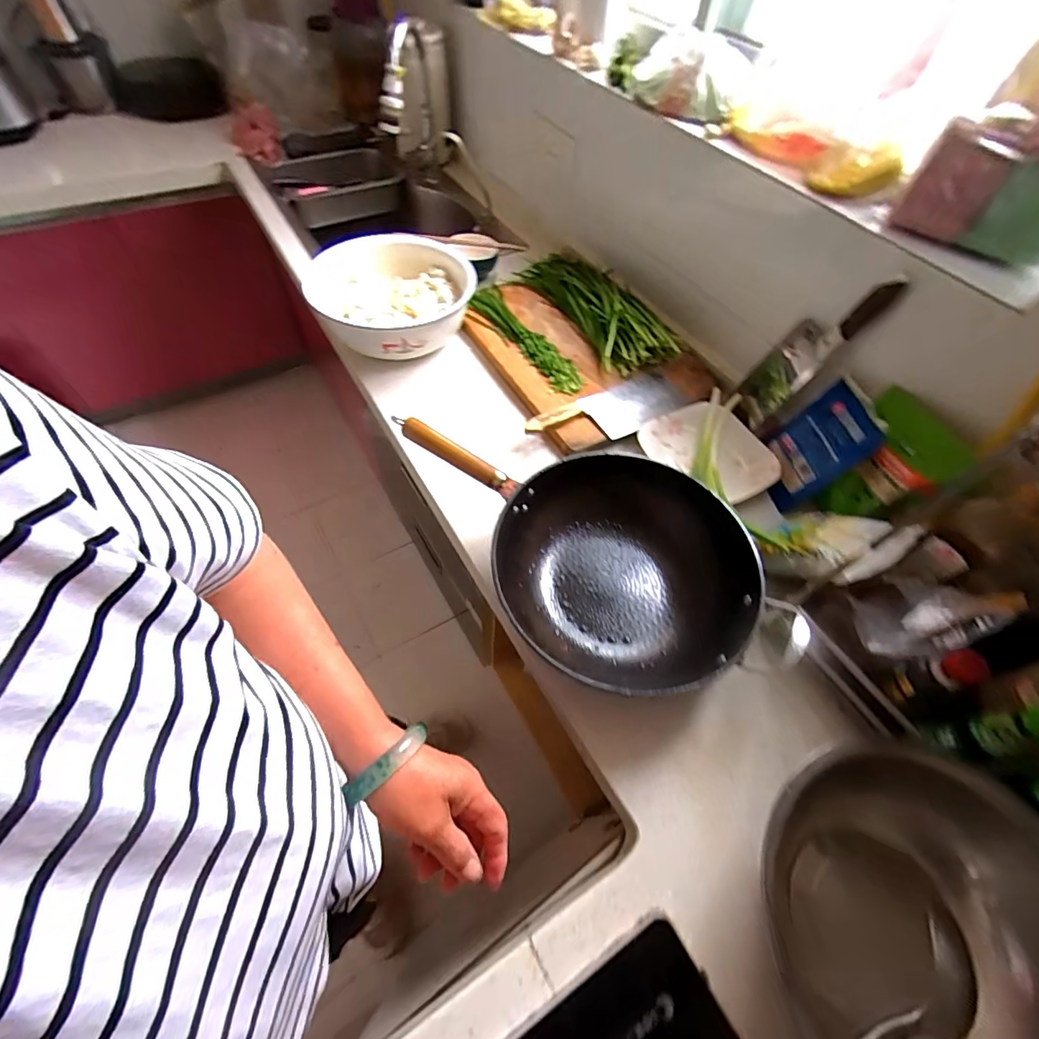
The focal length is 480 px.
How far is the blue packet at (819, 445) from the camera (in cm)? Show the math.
Endpoints: (769, 491), (875, 414)
True size ≈ 20.2 cm
Size in the image = √((875 - 769)² + (491 - 414)²) = 131 px
Distance = focal length × true size / size in the image = 480 × 20.2 / 131 = 74.0 cm
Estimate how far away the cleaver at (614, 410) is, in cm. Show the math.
Endpoints: (525, 432), (663, 377)
True size ≈ 25.4 cm
Size in the image = √((663 - 525)² + (432 - 377)²) = 149 px
Distance = focal length × true size / size in the image = 480 × 25.4 / 149 = 81.8 cm
